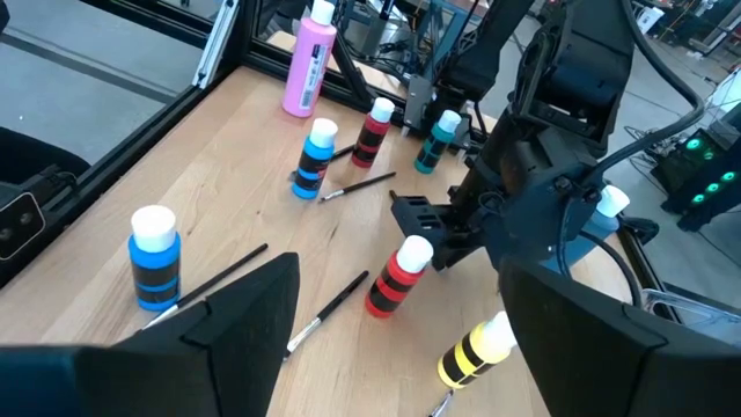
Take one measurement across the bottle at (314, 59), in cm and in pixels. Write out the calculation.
Actual size: about 4.8 cm
Edge pixels: (293, 54), (327, 62)
Size in the image = sqrt((327 - 293)^2 + (62 - 54)^2) = 35 px
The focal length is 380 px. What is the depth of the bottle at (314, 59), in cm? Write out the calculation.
Distance from the camera = focal length * actual size / size in the image = 380 * 4.8 / 35 = 52.1 cm
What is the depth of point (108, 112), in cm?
160.3
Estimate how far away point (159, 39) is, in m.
2.12
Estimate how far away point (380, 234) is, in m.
0.46
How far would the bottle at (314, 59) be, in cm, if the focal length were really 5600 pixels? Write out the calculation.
Distance from the camera = focal length * actual size / size in the image = 5600 * 4.8 / 35 = 768.0 cm
